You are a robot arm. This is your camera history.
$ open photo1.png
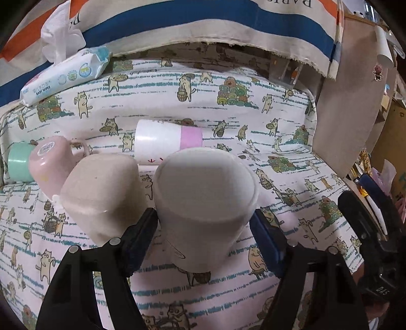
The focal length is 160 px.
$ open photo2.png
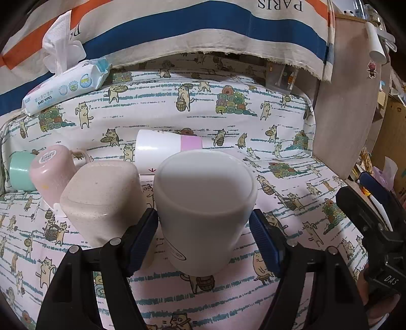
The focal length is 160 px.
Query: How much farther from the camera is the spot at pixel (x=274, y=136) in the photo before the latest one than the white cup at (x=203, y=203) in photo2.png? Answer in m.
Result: 0.310
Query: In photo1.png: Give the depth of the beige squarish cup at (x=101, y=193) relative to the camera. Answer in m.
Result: 0.093
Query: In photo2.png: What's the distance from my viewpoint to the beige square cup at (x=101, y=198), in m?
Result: 0.092
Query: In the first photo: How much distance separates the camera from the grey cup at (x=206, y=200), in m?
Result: 0.090
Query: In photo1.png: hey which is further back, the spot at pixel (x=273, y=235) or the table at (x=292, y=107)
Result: table at (x=292, y=107)
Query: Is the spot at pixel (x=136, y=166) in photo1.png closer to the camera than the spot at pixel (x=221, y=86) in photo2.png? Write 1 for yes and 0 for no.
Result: 1
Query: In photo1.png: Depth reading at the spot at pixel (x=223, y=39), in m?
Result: 0.197
